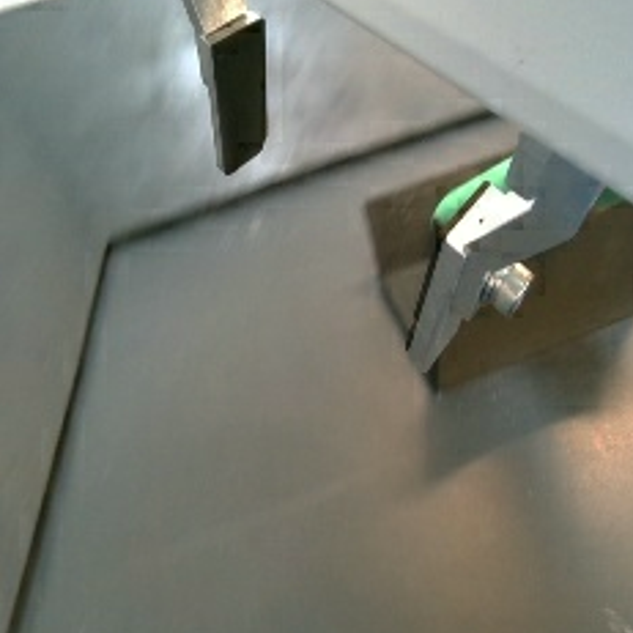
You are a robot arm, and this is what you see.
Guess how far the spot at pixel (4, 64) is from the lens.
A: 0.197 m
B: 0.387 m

B

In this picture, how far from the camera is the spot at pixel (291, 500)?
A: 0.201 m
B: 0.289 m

A

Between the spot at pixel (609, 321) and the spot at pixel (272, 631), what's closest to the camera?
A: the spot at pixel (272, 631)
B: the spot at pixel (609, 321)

A

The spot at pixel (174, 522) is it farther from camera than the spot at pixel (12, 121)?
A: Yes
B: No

B

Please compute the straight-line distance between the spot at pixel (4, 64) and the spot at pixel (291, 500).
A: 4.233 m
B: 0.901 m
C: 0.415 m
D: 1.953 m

C

